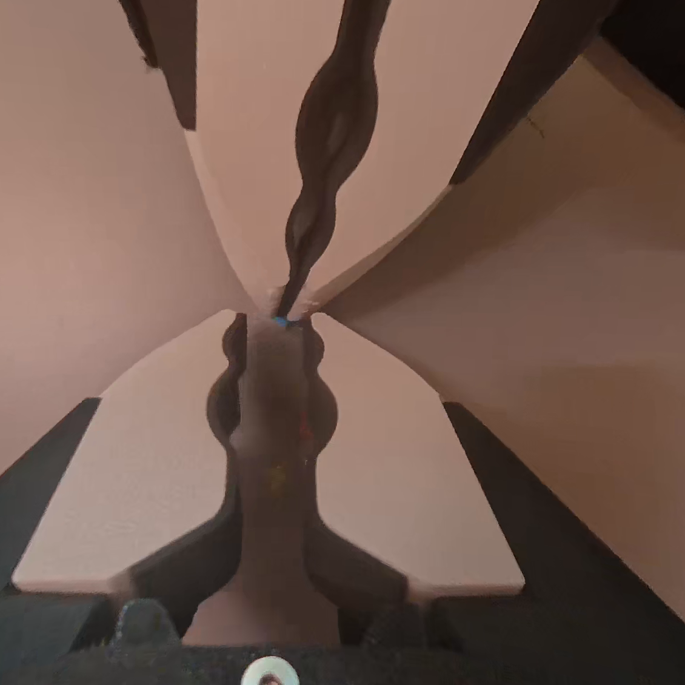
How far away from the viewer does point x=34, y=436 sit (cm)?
14.3 centimetres
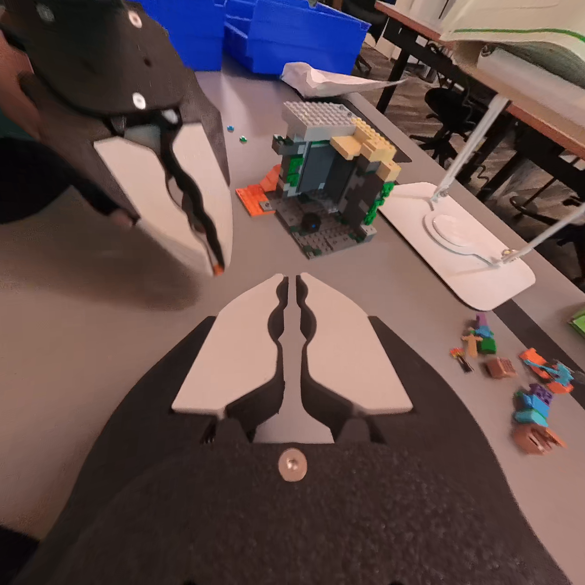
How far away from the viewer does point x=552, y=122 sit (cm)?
23.1 centimetres
